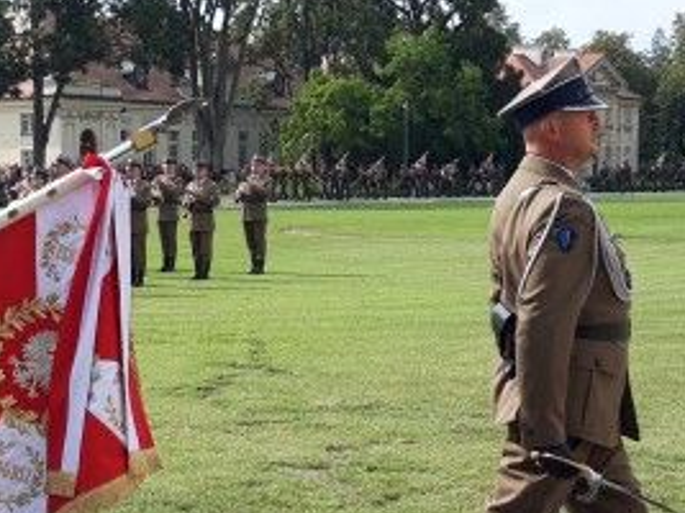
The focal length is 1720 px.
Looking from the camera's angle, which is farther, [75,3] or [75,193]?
[75,3]

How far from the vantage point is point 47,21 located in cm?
6368

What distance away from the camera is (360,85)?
7290 cm

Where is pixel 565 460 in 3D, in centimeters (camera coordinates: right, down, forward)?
(72, 66, 562)

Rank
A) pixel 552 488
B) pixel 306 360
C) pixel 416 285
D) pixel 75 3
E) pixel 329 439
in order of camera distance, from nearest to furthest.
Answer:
pixel 552 488 → pixel 329 439 → pixel 306 360 → pixel 416 285 → pixel 75 3

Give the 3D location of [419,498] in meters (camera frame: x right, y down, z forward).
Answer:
(0.40, 1.28, 9.07)

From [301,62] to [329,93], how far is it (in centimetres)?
763

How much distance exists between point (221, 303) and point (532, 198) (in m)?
15.7

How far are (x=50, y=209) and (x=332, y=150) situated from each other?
6681 cm

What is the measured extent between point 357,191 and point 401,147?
21.5ft

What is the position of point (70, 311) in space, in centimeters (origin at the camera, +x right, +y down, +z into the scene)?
(-94, 19, 589)

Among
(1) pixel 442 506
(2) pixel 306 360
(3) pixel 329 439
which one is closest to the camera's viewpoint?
(1) pixel 442 506

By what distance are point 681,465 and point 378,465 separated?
5.72 feet

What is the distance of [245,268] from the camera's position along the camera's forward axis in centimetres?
2856

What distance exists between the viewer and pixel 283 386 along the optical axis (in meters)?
13.4

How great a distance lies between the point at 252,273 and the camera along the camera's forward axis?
27150 mm

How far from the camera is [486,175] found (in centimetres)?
7355

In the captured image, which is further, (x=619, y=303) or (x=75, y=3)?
(x=75, y=3)

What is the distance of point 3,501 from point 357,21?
237ft

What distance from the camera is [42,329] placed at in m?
5.85

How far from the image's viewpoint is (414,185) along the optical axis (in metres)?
69.7

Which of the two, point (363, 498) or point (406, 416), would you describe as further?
point (406, 416)

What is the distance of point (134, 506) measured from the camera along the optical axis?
28.8 feet
